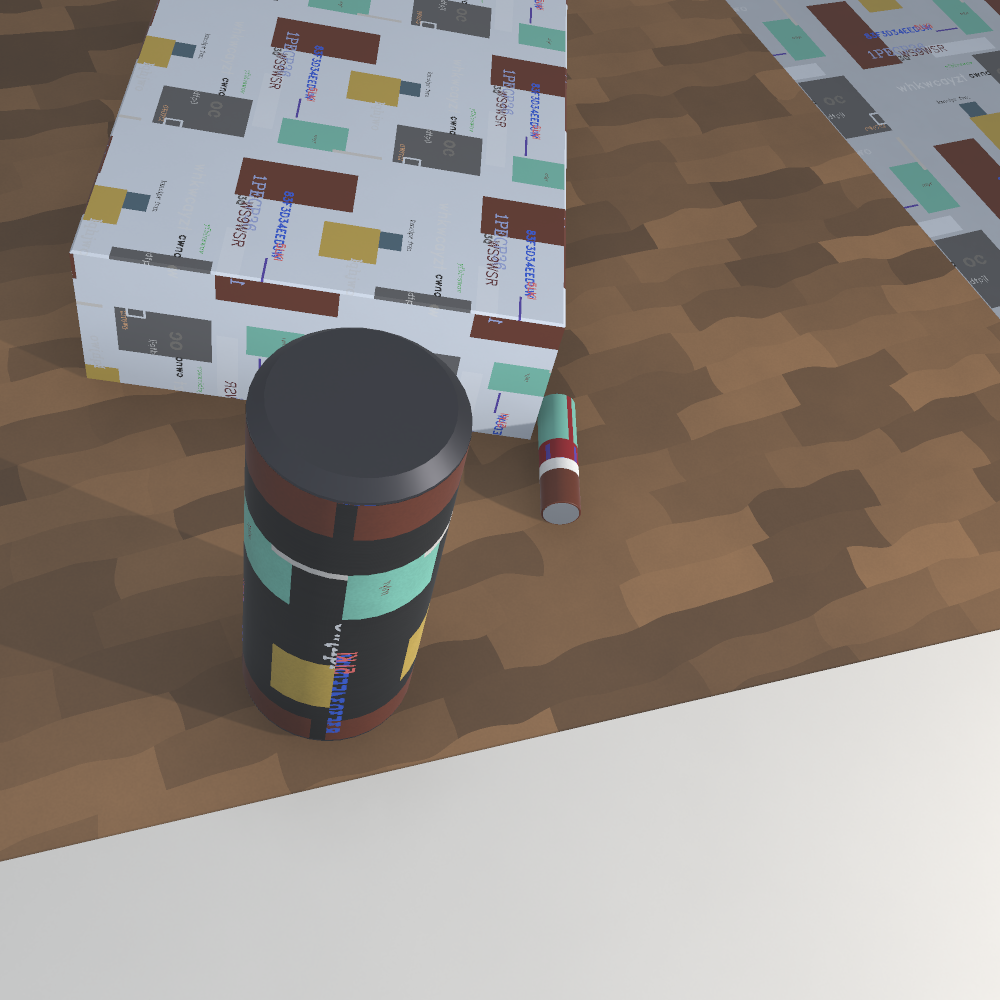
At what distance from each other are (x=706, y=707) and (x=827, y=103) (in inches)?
67.98

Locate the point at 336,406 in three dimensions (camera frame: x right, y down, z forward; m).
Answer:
(-0.038, -0.021, 0.284)

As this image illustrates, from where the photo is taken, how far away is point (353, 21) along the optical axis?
0.491 metres

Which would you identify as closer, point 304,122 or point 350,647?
point 350,647

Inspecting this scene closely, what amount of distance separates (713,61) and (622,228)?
14.6 centimetres

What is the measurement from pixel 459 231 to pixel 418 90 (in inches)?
3.04

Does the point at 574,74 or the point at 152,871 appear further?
the point at 574,74

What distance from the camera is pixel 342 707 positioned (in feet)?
1.174

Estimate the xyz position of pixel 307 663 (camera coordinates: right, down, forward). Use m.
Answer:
(-0.052, 0.045, 0.337)

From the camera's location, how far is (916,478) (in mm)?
486

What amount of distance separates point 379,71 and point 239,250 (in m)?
0.114

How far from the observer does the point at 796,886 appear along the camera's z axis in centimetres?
37.9

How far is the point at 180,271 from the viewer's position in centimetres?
39.9

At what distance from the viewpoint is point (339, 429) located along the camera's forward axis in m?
0.281

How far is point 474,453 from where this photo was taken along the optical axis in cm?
45.5

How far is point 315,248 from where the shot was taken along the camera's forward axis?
414 mm

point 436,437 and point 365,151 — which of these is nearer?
point 436,437
